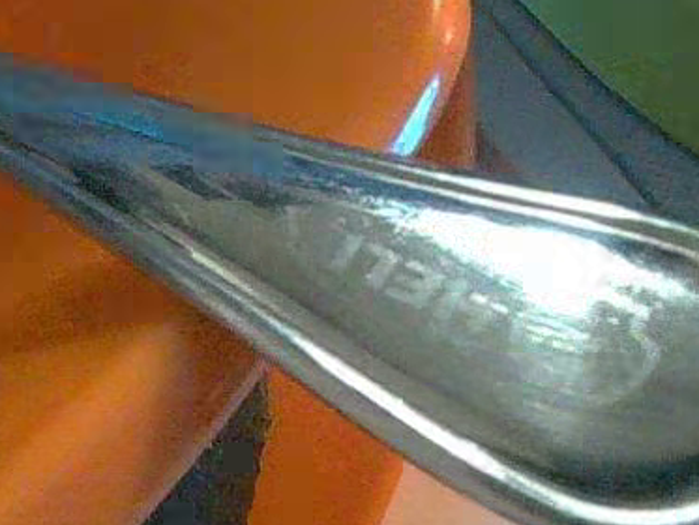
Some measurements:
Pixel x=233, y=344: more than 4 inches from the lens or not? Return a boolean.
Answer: false
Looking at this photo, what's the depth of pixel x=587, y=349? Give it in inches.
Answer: about 2.4 inches
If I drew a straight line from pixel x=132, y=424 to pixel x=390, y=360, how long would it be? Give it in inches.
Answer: about 0.9 inches
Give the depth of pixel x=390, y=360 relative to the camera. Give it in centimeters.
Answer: about 6.2 centimeters
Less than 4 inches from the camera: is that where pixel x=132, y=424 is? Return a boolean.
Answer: true
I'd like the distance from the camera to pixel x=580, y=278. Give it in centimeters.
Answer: about 6.3 centimeters
